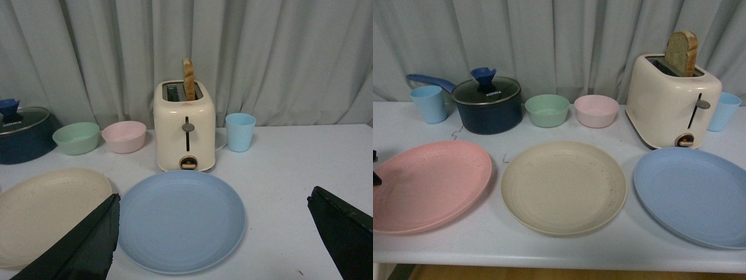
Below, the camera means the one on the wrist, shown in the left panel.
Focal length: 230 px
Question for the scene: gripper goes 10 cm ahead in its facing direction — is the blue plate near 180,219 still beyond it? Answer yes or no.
yes

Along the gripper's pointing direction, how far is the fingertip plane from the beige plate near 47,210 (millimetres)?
238

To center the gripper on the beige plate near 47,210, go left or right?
left

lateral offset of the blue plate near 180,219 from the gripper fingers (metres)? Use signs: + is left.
0.019

